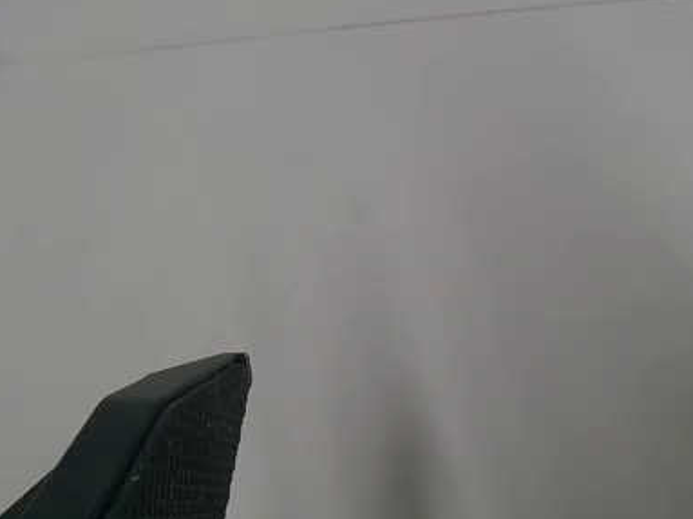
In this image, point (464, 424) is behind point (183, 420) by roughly 8.7 cm.
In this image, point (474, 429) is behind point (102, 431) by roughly 9.2 cm.
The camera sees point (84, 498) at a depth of 6.3 cm.
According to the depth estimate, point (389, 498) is 15.8 cm from the camera.
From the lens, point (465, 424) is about 16.5 cm away.
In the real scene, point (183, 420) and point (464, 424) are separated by 10.0 cm, point to point.
